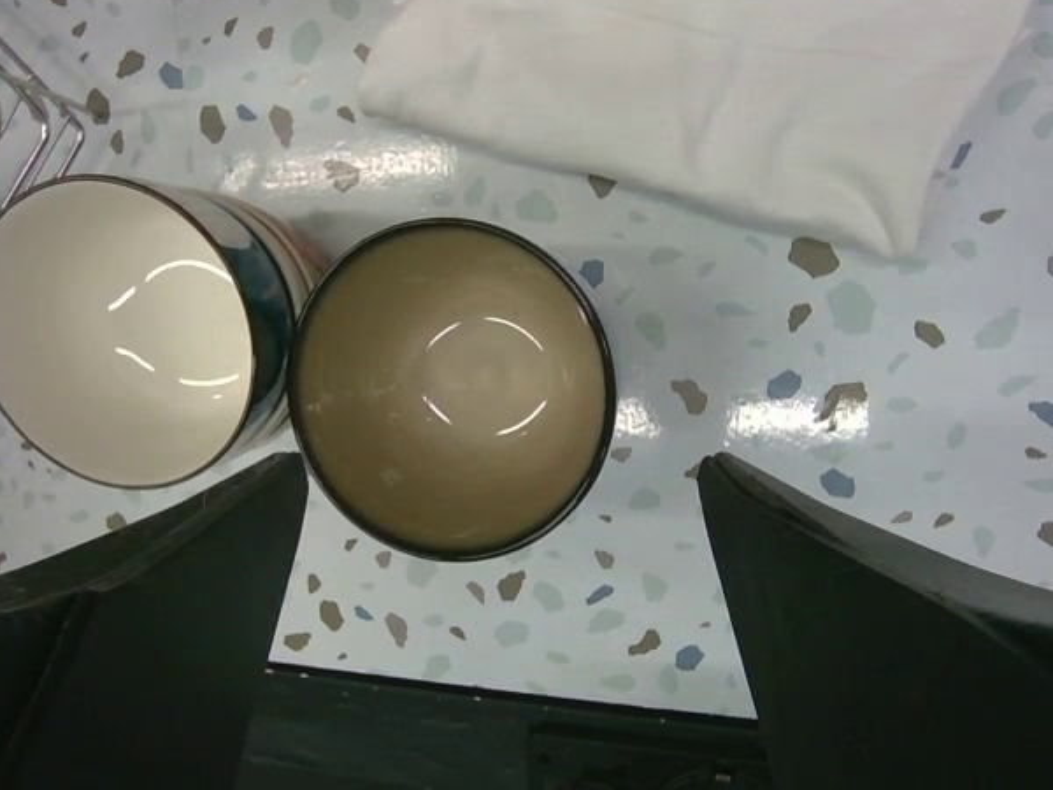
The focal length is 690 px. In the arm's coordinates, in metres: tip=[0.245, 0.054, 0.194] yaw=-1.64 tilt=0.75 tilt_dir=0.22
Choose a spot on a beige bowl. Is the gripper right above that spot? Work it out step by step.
Beige bowl: pixel (453, 387)
Spot straight below the gripper: (580, 380)
Offset right in the image ≈ -0.059 m
Offset up in the image ≈ -0.010 m
Image right, in the arm's axes = (cos(yaw), sin(yaw)) = (cos(-1.64), sin(-1.64)) = (-0.069, -0.998)
Image up, in the arm's axes = (-sin(yaw), cos(yaw)) = (0.998, -0.069)
Move = offset right × image right + offset up × image up = -0.059 × (-0.069, -0.998) + (-0.010) × (0.998, -0.069) = (-0.006, 0.060) m
Target = tip + move = (0.245, 0.054) + (-0.006, 0.060) = (0.239, 0.114) m
Distance to move = √((-0.006)² + 0.060²) = 0.060 m
Lined up (within 0.02 m)? 0.060 ≥ 0.02, so no
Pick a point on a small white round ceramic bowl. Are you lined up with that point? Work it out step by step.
Small white round ceramic bowl: pixel (130, 311)
Spot straight below the gripper: (580, 380)
Offset right in the image ≈ -0.168 m
Offset up in the image ≈ 0.024 m
Image right, in the arm's axes = (cos(yaw), sin(yaw)) = (cos(-1.64), sin(-1.64)) = (-0.069, -0.998)
Image up, in the arm's axes = (-sin(yaw), cos(yaw)) = (0.998, -0.069)
Move = offset right × image right + offset up × image up = -0.168 × (-0.069, -0.998) + 0.024 × (0.998, -0.069) = (0.036, 0.166) m
Target = tip + move = (0.245, 0.054) + (0.036, 0.166) = (0.281, 0.220) m
Distance to move = √(0.036² + 0.166²) = 0.170 m
Lined up (within 0.02 m)? 0.170 ≥ 0.02, so no
